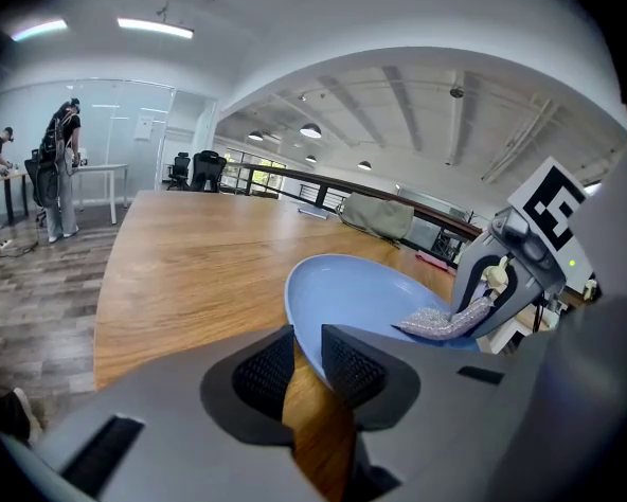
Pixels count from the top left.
- Depth of pixel <387, 123> from the viewer? Round it.
- The estimated depth of pixel <387, 123> from the camera is 3.5 metres.
- Find the depth of the round blue plate at <366, 292>. Round it.
- The round blue plate at <366, 292> sits 0.2 metres from the camera.
- The round blue plate at <366, 292> is how far from the scrubber at <441, 320>? Round it.
- The distance separating the scrubber at <441, 320> and the round blue plate at <366, 292> is roughly 0.1 metres.
- closest to cam between the scrubber at <441, 320> and pixel <381, 181>?
- Measured from the camera, the closer of the scrubber at <441, 320> and pixel <381, 181> is the scrubber at <441, 320>.
- what depth is pixel <285, 278> at
Round it.
- Looking through the camera, pixel <285, 278> is about 0.2 metres away.
